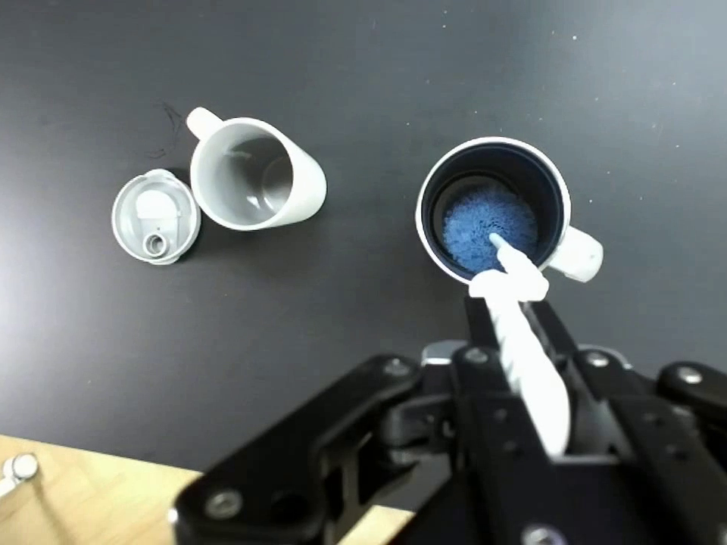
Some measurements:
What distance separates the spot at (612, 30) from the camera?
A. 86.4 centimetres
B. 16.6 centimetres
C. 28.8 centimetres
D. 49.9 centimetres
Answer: D. 49.9 centimetres
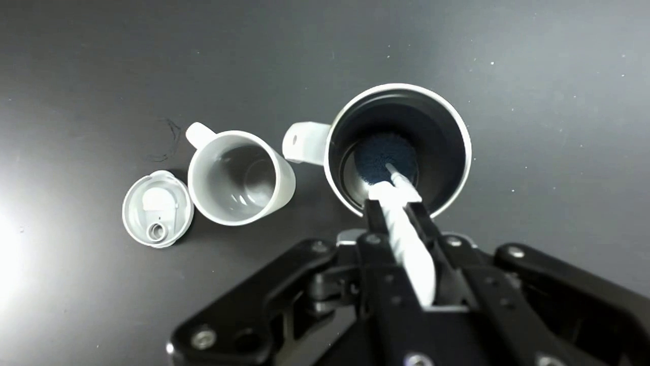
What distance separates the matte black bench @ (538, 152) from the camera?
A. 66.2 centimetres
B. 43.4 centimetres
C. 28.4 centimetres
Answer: B. 43.4 centimetres
